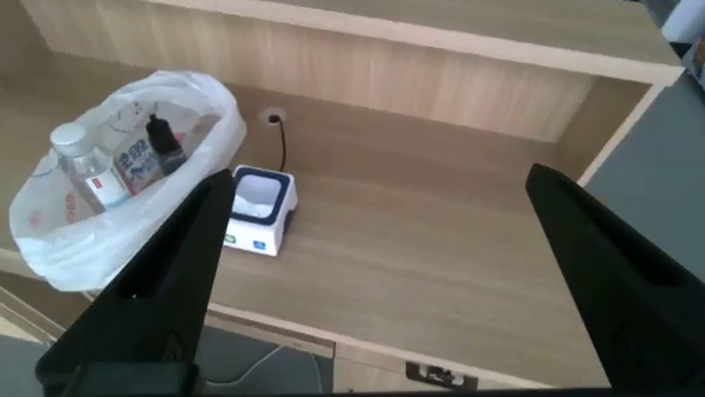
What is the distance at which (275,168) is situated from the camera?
0.603 meters

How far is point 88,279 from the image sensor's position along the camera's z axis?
47.5cm

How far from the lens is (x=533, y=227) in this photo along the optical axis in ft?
1.895

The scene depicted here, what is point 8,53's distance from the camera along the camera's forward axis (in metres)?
0.725

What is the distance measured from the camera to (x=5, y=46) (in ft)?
2.366

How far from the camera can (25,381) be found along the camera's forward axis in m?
0.919

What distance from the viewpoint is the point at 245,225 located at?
48.9 cm
